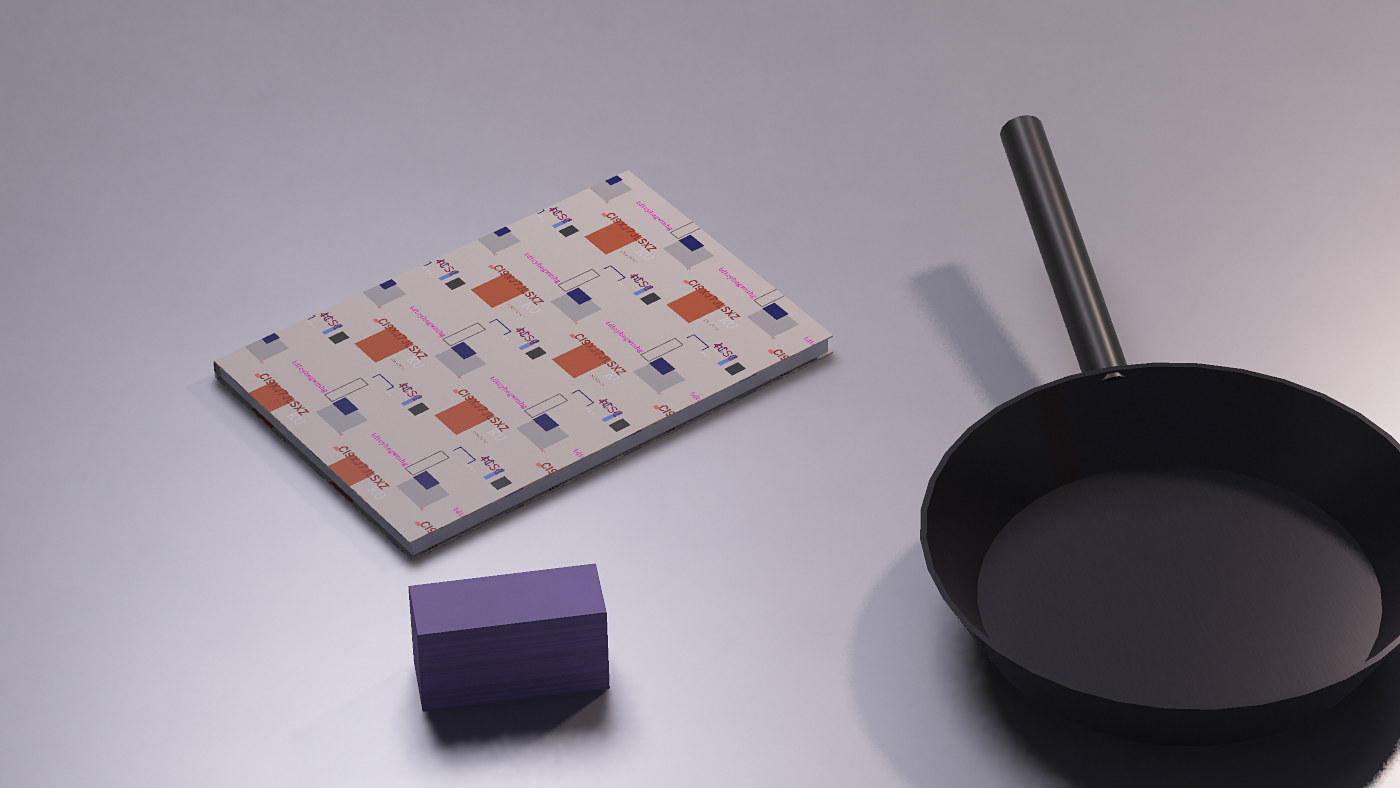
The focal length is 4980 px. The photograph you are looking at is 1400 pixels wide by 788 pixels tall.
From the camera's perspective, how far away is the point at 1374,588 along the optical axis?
2294 millimetres

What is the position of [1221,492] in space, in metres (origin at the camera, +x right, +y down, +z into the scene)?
(0.246, 0.046, 2.348)

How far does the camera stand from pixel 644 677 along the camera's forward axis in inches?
89.06

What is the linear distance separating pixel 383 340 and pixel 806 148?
26.8cm

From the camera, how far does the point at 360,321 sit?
244.7cm

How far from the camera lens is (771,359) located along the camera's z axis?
241.9 centimetres

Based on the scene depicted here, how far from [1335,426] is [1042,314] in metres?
0.189

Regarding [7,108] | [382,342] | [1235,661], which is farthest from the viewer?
[7,108]

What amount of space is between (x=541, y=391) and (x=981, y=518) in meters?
0.232

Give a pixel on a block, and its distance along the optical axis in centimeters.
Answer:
(509, 637), 222.6 centimeters

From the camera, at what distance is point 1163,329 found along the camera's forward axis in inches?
96.43

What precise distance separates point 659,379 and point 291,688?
0.263 meters

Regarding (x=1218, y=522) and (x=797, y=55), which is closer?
(x=1218, y=522)

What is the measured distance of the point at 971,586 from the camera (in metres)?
2.292

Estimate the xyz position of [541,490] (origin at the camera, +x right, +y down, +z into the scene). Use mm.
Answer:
(-75, 46, 2360)

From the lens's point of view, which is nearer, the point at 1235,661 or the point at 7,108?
the point at 1235,661

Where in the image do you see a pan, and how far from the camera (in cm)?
(1164, 527), 232.9 cm

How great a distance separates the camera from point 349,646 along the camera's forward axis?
2.281m

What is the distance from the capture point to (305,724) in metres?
2.242
